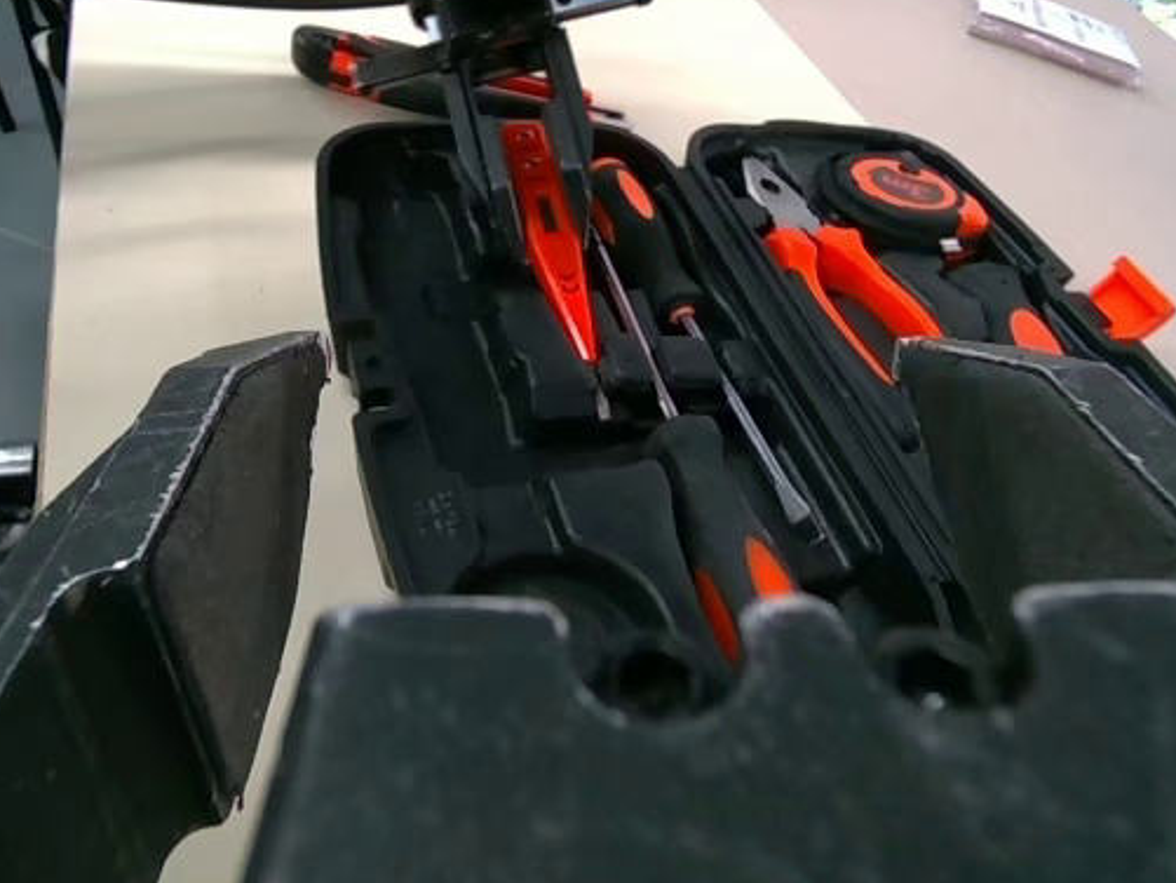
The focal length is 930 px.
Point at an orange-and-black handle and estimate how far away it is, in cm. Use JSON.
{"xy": [738, 564], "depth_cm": 24.0}
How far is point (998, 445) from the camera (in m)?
0.081
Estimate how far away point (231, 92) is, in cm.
39.2
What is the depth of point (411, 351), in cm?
29.9
